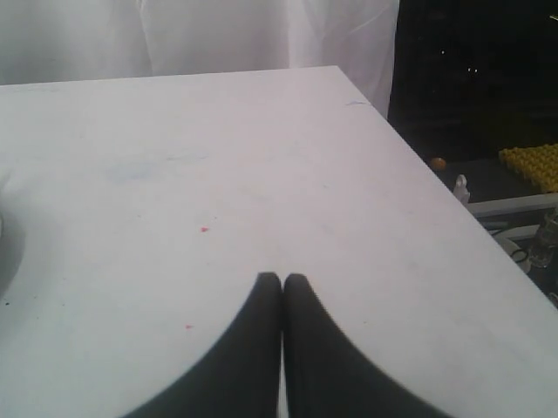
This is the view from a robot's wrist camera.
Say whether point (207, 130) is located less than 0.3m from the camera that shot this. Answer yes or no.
no
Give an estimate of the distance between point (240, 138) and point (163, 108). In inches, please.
5.4in
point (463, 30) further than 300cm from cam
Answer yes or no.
no
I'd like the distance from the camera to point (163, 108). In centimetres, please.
59.1cm
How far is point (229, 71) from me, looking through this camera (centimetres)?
73.5cm
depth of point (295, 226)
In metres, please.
0.399m
